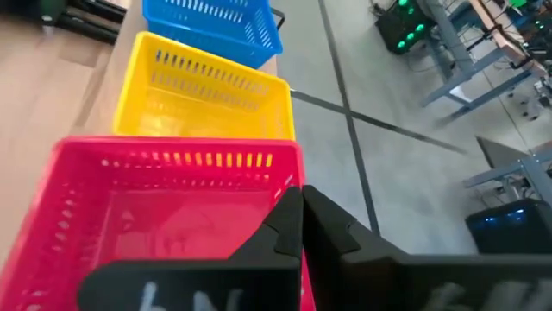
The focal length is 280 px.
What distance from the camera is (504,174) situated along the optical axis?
2299 millimetres

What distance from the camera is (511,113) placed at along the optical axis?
4083 millimetres

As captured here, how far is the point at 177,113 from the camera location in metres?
0.293

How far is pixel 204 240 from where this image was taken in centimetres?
21.3

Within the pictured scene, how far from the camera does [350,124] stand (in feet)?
6.853

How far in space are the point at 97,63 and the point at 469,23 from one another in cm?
342.3

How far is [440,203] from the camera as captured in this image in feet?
7.182

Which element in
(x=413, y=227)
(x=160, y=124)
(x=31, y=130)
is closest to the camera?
(x=160, y=124)

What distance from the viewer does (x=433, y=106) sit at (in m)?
2.985

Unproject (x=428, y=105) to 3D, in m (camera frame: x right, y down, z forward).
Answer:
(1.639, -0.499, 2.922)

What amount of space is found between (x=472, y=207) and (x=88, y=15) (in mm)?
2898

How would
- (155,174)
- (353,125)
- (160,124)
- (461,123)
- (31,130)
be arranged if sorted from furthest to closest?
(461,123), (353,125), (31,130), (160,124), (155,174)

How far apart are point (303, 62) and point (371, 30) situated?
1503 millimetres

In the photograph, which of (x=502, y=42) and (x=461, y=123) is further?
(x=461, y=123)

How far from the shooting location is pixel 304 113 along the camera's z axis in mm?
1885

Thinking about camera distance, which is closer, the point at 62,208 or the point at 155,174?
the point at 62,208

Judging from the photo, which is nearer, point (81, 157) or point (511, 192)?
point (81, 157)

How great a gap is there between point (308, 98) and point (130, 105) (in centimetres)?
183.8

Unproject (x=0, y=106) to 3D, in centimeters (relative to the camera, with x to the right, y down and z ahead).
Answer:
(-34.1, -5.7, 34.3)

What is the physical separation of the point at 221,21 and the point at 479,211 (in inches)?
112.71

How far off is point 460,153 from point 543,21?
1.244 m

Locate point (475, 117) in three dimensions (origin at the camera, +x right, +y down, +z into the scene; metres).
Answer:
(2.513, -0.435, 3.413)

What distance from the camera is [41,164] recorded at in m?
0.335
